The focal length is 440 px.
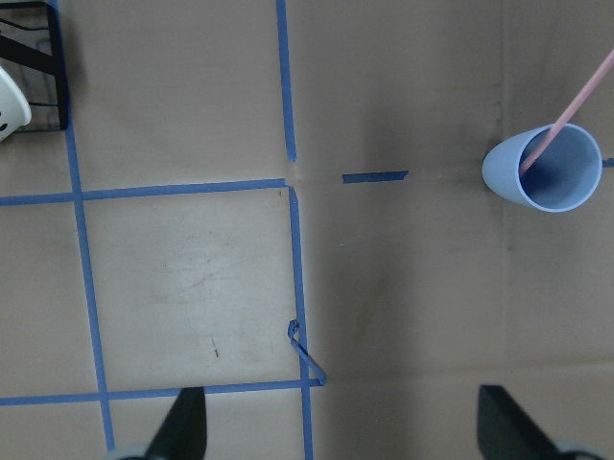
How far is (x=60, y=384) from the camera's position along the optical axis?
1.720 feet

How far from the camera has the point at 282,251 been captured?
506 millimetres

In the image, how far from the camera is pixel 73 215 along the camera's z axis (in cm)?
49.7

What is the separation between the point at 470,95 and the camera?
0.48 m

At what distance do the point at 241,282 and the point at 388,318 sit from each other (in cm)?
17.6

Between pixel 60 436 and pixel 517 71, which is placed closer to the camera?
pixel 517 71

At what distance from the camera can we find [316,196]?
49.7 cm

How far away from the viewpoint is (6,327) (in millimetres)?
513

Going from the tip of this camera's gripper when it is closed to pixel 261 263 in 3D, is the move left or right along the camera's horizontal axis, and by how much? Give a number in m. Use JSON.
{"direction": "left", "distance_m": 0.069}

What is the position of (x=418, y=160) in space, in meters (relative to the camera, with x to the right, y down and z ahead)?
(0.120, -0.077, 0.493)

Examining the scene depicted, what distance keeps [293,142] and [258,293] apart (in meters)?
0.18

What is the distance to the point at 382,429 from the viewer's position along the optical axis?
0.54 metres

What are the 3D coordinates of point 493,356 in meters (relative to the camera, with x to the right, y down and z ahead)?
(0.217, 0.152, 0.527)

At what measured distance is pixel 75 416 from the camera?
1.739 feet

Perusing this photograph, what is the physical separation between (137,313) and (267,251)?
6.60 inches

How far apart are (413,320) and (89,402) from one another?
1.300 ft

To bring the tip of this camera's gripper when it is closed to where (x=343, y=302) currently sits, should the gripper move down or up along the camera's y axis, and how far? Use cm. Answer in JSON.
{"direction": "down", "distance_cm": 2.6}

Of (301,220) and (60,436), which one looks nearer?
(301,220)

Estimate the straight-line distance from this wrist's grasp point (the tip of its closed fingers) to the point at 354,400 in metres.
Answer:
0.40

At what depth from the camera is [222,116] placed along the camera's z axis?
1.588 feet

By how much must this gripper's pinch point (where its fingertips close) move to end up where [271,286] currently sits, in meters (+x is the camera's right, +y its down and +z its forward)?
(-0.057, 0.007, 0.351)

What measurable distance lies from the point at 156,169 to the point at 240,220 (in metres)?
0.11

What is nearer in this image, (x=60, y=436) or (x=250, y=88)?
(x=250, y=88)

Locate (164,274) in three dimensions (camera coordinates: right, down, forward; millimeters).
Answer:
(-168, 52, 508)

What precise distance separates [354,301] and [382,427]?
6.43 inches
